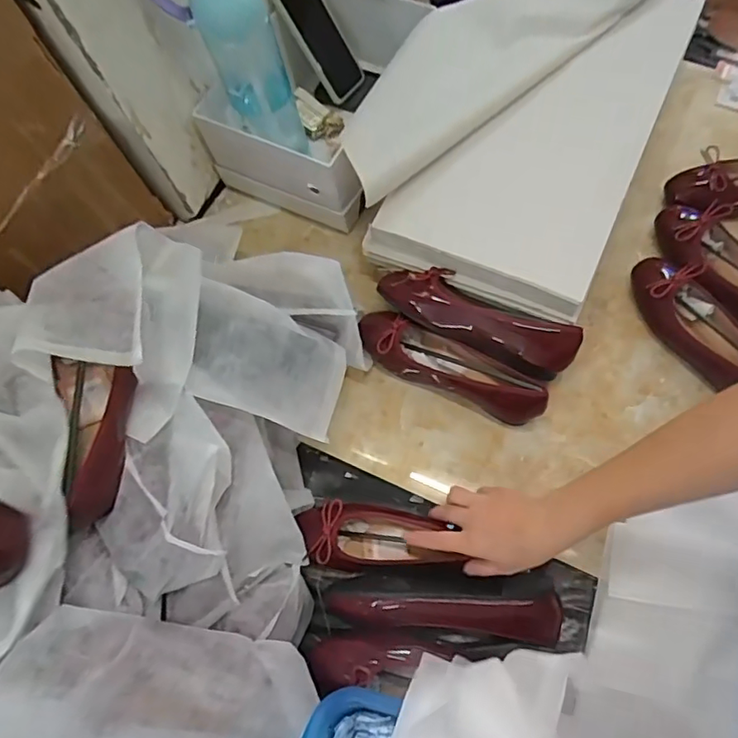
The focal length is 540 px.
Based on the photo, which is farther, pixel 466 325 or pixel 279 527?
pixel 466 325

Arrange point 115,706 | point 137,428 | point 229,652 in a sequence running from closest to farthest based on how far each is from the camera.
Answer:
point 115,706
point 229,652
point 137,428

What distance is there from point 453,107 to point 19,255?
0.504 meters

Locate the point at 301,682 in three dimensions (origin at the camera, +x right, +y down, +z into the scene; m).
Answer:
(-0.060, 0.298, 0.509)

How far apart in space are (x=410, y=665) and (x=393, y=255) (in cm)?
46.3

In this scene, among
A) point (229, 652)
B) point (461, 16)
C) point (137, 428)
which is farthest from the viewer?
point (461, 16)

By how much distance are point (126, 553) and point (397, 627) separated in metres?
0.263

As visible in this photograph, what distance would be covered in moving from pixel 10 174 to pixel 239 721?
558mm

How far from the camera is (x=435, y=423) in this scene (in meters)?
0.650

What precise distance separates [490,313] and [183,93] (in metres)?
0.441

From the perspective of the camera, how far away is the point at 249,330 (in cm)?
58.3

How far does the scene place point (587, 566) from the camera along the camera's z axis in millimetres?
549

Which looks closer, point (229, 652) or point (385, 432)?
point (229, 652)

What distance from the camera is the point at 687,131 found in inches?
29.76

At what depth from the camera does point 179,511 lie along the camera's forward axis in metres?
0.489

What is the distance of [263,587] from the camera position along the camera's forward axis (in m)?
0.572

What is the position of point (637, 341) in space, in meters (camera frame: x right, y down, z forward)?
(0.342, -0.033, 0.647)

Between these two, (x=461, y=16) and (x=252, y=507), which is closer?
(x=252, y=507)

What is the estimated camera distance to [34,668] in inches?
17.37

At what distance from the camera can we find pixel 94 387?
1.760 feet

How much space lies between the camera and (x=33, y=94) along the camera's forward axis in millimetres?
588

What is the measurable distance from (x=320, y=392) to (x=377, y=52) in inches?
21.79

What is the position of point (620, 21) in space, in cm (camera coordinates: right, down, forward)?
(34.1, -45.9, 71.4)
